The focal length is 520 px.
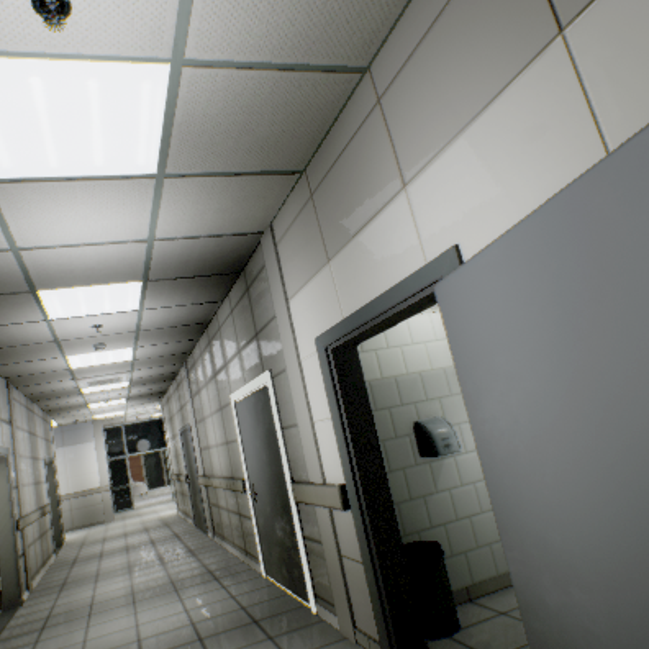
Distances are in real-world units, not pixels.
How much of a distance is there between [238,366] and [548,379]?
188 inches

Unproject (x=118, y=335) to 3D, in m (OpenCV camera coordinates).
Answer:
(-2.78, 0.14, 6.82)

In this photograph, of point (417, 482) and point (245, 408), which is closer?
point (417, 482)

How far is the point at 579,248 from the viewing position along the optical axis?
1.48 meters

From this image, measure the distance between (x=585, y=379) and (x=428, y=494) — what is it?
3100 mm

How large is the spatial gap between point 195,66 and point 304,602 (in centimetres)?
458

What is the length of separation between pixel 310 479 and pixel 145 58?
3.21 m

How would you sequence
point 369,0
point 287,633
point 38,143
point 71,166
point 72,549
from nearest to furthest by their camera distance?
point 369,0, point 38,143, point 71,166, point 287,633, point 72,549

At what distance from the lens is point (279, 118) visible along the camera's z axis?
9.81ft

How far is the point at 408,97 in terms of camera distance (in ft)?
8.21

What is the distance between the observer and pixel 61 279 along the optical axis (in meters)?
4.51

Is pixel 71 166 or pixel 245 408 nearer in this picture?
pixel 71 166

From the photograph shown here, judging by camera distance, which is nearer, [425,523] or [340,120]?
[340,120]

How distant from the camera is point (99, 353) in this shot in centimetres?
758

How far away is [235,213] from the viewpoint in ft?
13.3

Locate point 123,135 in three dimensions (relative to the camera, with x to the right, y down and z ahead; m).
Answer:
(-1.10, -1.03, 2.78)

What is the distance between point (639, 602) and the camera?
1.48 m

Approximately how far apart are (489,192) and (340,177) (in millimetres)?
1295

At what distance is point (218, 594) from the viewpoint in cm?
573

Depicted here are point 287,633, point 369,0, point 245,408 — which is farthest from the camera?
point 245,408

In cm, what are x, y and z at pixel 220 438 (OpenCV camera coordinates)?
(-157, 170, 768)

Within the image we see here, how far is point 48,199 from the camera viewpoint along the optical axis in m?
3.20

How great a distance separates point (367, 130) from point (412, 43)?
0.51 meters
